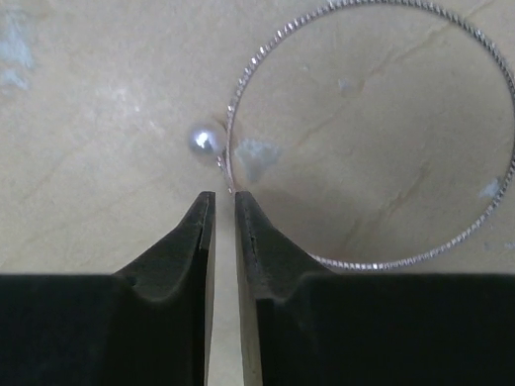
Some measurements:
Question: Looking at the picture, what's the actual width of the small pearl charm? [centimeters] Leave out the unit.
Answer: 1.5

